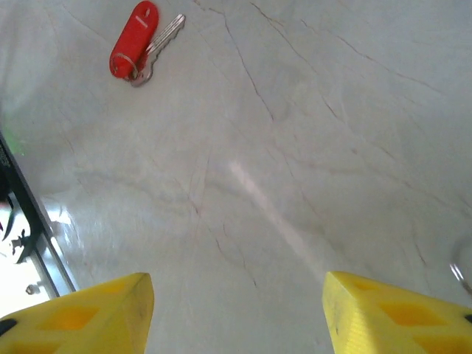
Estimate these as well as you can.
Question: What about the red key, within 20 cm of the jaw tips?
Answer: Yes

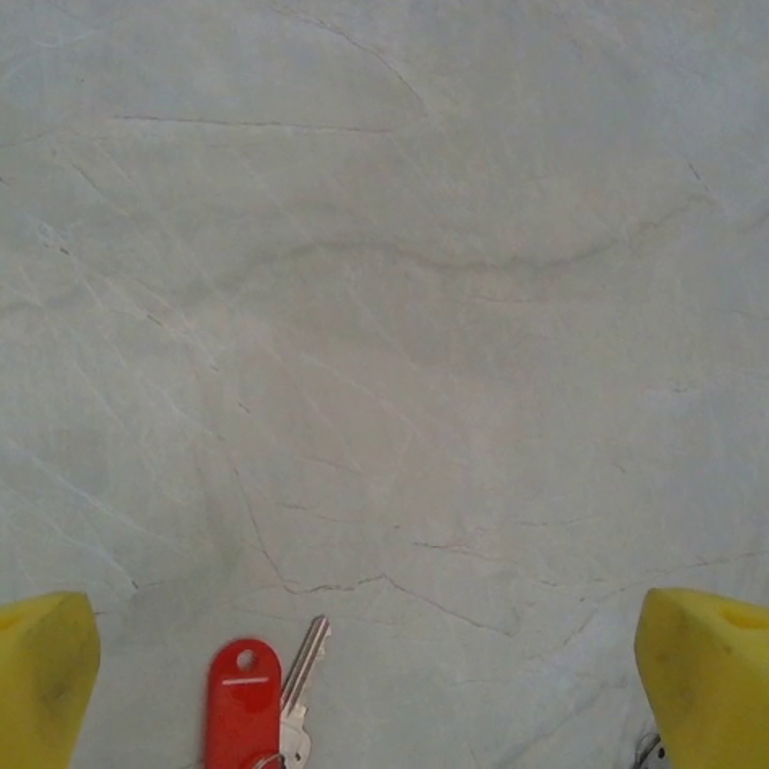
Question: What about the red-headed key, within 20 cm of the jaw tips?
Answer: Yes

